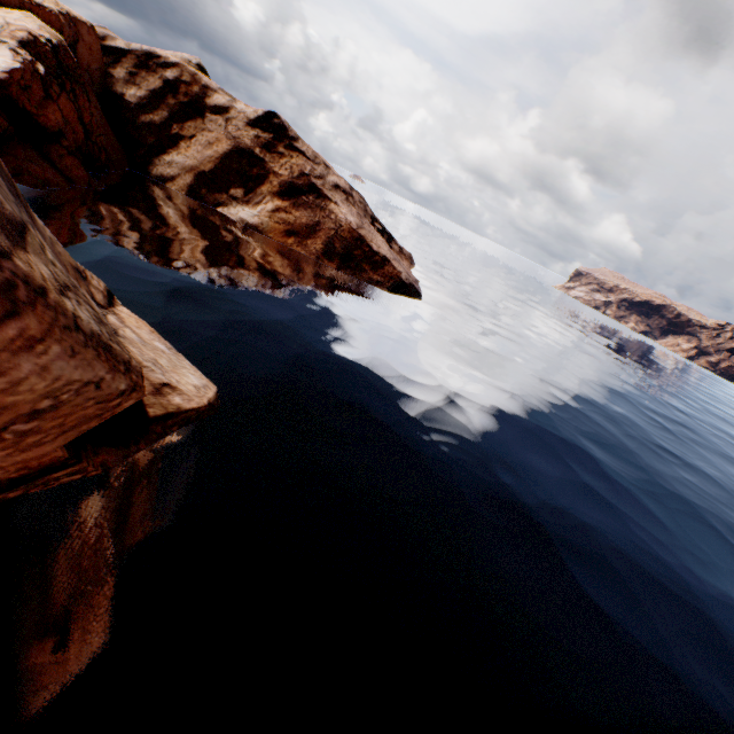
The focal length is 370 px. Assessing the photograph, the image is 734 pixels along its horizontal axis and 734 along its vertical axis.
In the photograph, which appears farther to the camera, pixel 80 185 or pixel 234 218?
pixel 234 218

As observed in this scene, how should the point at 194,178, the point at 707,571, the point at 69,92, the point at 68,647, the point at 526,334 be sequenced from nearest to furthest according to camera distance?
the point at 68,647
the point at 707,571
the point at 69,92
the point at 194,178
the point at 526,334

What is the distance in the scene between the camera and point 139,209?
25906 mm

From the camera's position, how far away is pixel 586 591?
12508mm

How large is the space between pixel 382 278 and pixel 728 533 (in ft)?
97.8

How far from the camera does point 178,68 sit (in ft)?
110

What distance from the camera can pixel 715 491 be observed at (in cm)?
2611

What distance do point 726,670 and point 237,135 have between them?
147 feet

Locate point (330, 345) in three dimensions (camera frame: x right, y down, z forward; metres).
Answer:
(-1.99, -1.17, 20.22)

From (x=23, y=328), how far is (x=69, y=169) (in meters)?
28.5

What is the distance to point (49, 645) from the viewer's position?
6.21 m

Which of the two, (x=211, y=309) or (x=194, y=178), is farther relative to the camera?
(x=194, y=178)

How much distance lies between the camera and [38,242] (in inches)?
204

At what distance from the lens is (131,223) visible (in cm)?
2319

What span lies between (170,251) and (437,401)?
18014mm

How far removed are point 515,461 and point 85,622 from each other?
1671 cm

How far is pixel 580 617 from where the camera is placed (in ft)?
37.6

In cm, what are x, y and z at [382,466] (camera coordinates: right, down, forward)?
(57, 367, 1358)

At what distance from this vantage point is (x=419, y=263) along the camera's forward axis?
191 ft

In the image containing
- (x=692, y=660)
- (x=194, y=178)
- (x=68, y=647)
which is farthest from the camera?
(x=194, y=178)

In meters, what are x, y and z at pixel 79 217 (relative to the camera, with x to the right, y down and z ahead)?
(-16.21, -8.44, 20.70)

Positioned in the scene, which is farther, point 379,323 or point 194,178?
point 194,178

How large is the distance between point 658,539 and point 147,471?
21.7 m
